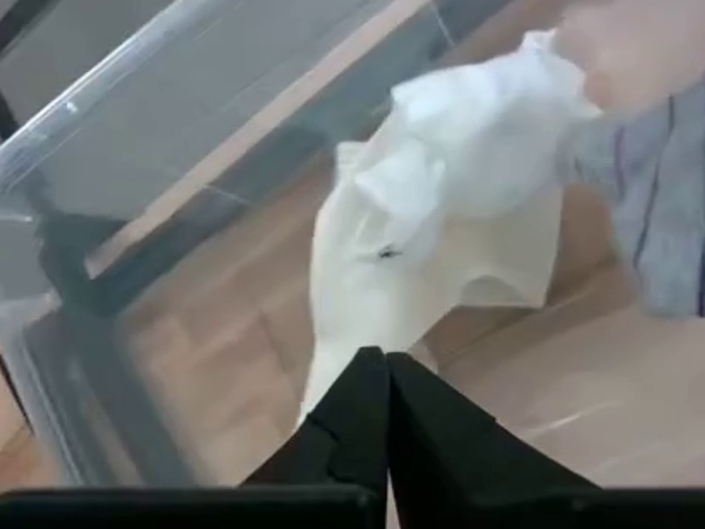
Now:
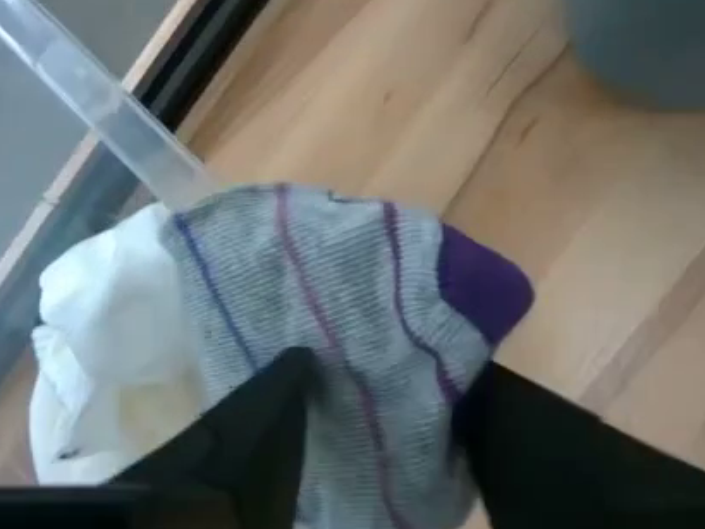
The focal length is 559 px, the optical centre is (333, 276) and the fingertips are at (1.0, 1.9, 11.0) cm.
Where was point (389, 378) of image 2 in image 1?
out of view
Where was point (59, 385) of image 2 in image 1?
[377, 193]
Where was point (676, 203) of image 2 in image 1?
out of view
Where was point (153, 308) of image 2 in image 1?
[532, 140]
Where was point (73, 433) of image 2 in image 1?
[408, 234]
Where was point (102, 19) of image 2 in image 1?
out of view
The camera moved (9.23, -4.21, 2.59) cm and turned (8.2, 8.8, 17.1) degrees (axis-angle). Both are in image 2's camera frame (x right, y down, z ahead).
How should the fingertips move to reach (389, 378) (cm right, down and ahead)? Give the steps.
Same point in image 1: out of view, so can't triangulate
Depth ≈ 9.9 cm
Right of the camera = (x − centre x) × depth ÷ focal length = (389 − 333) × 9.9 ÷ 559 = 1.0 cm
Down from the camera = (y − centre y) × depth ÷ focal length = (378 − 276) × 9.9 ÷ 559 = 1.8 cm
Offset = (right, down, depth) − fingertips = (1.0, 1.8, 9.9) − (1.0, 1.9, 11.0) = (0.0, -0.1, -1.1) cm
If I closed now, would that point be between the fingertips? yes
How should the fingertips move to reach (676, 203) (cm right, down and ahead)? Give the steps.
Same point in image 1: out of view, so can't triangulate
Depth ≈ 23.5 cm
Right of the camera ≈ 14.6 cm
Down from the camera ≈ -3.1 cm
Offset = (right, down, depth) − fingertips = (14.6, -3.1, 23.5) − (1.0, 1.9, 11.0) = (13.6, -5.0, 12.5) cm
If I closed now, would that point be between the fingertips? no
